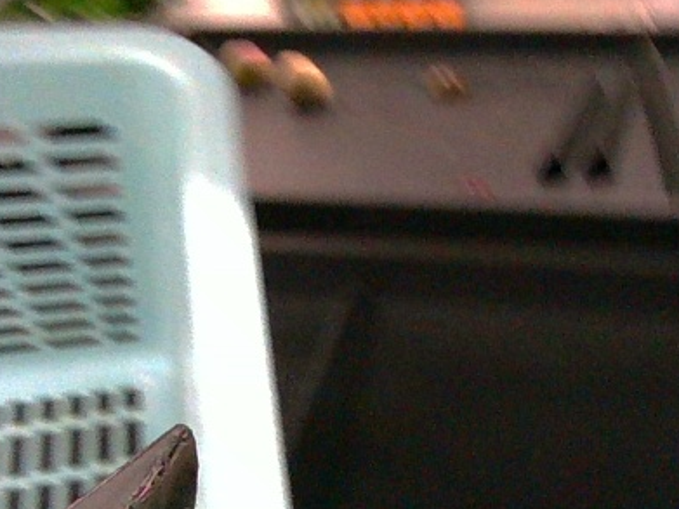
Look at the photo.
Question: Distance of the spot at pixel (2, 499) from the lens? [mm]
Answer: It's about 339 millimeters away.

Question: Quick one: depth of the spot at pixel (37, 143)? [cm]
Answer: The depth is 27.9 centimeters.

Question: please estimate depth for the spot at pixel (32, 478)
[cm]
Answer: It's about 34.2 centimeters away.

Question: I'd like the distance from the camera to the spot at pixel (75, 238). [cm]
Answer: I'd say 31.7 centimeters.

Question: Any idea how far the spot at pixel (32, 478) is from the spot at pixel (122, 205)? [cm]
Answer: That's roughly 14.5 centimeters.

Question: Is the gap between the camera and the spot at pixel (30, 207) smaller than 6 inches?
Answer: no

